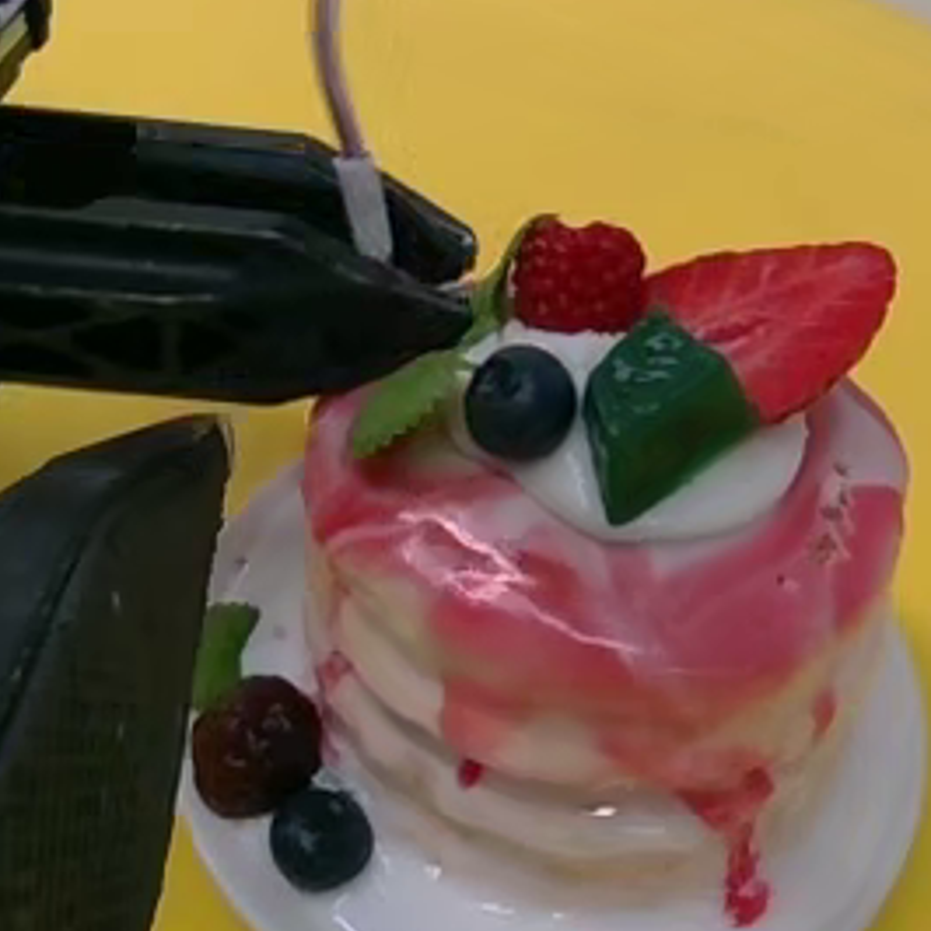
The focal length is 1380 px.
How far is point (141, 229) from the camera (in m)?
0.18
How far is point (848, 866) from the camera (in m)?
0.20
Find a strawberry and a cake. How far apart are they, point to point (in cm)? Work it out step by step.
Strawberry: pixel (789, 313), depth: about 18.3 cm
Cake: pixel (610, 523), depth: about 16.8 cm
Difference across the image: about 3.6 cm
Depth difference = 18.3 - 16.8 = 1.5 cm
Distance = sqrt(difference across the image^2 + depth difference^2) = sqrt(3.6^2 + 1.5^2) = 3.9 cm
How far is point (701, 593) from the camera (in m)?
0.17
